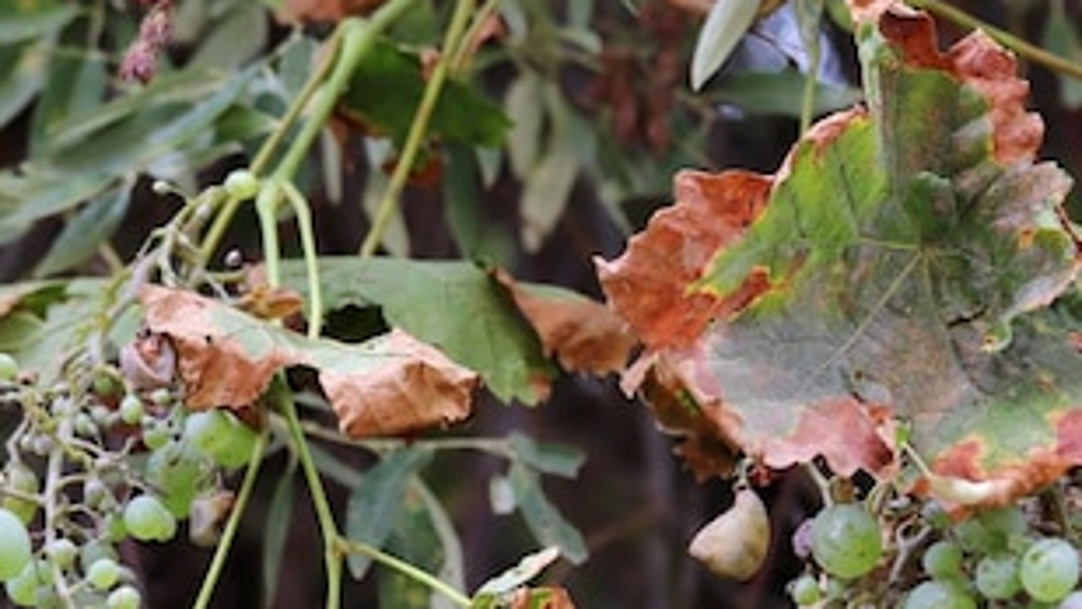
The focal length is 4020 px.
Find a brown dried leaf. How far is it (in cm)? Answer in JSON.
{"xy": [572, 327], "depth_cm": 103.6}
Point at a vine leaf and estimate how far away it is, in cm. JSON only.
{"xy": [880, 285], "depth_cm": 89.1}
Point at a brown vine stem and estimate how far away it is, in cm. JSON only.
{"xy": [1045, 57], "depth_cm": 106.1}
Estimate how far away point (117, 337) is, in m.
0.962
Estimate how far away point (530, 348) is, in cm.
103.9
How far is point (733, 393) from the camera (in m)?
0.861
